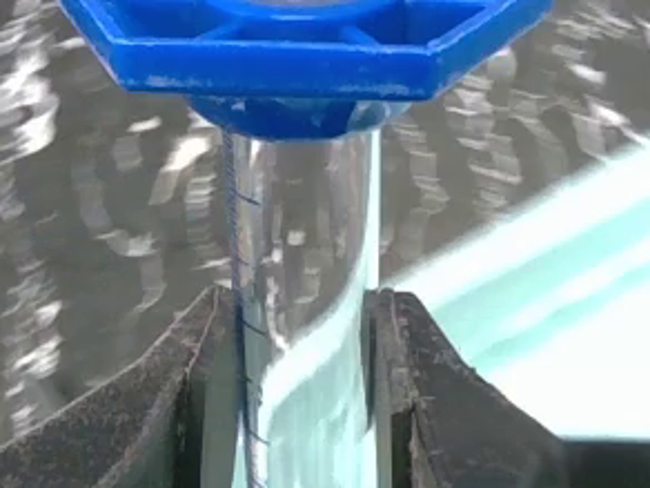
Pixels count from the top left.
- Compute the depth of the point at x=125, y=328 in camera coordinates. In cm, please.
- 44.5 cm
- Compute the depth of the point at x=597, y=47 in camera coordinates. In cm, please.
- 42.7 cm
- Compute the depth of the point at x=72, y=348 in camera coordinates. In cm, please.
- 44.7 cm
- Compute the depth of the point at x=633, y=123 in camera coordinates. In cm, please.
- 41.7 cm
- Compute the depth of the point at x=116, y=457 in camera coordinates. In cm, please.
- 8.3 cm
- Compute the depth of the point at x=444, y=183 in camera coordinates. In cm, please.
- 42.9 cm
